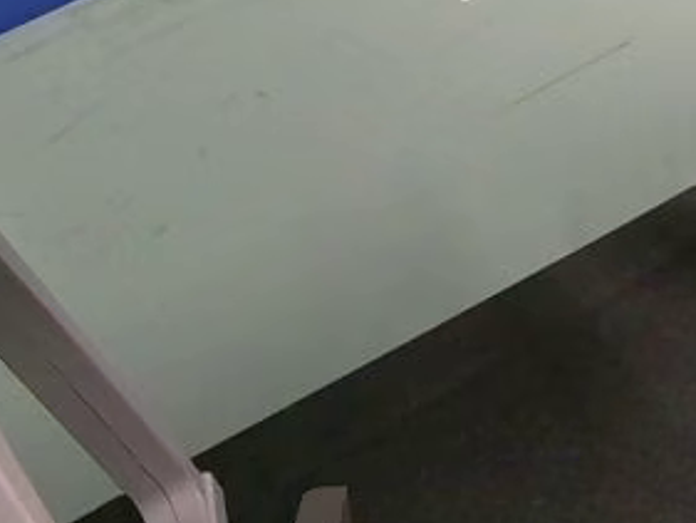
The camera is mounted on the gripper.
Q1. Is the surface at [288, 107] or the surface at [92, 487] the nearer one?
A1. Closer: the surface at [288, 107]

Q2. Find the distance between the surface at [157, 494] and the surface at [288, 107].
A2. ~0.35 m

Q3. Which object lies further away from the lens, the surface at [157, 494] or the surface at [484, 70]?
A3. The surface at [484, 70] is the farther one.

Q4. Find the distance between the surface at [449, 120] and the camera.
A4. Maybe 0.73 m.

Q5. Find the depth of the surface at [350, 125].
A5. 0.72 m from the camera.

